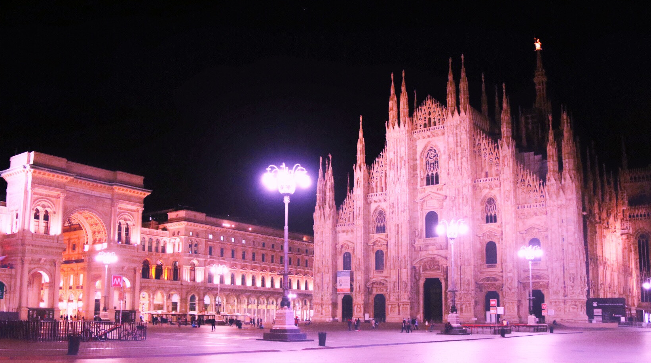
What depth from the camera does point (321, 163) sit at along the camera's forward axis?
72.1 m

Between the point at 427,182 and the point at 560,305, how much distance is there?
17774 mm

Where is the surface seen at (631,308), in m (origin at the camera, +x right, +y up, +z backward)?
(34.19, -14.23, -72.10)

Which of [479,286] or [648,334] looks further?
[479,286]

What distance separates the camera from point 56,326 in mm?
28051

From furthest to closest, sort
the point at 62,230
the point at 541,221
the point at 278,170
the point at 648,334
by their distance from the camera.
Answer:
the point at 62,230, the point at 541,221, the point at 648,334, the point at 278,170

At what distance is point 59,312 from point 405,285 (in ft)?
124

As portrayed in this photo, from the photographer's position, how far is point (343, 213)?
7037 centimetres

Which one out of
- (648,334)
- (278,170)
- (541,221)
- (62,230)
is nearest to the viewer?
(278,170)

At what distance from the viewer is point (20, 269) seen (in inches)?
2420

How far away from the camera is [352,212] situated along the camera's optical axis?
7008cm

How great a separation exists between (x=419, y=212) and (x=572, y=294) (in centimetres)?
1686

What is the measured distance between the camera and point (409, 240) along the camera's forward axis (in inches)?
2547

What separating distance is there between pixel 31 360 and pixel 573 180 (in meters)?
49.3

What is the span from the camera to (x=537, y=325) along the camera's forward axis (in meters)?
48.3

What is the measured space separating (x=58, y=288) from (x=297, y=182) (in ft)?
139

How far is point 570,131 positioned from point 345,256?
2631 cm

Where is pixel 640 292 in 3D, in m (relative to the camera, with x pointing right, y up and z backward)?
(37.26, -13.11, -76.43)

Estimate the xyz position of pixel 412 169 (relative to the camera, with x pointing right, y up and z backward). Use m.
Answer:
(9.07, 1.26, -66.99)

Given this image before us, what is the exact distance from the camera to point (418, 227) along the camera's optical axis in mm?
65481

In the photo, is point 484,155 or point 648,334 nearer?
point 648,334

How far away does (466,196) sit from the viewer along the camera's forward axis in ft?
202

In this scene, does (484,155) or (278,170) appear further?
(484,155)
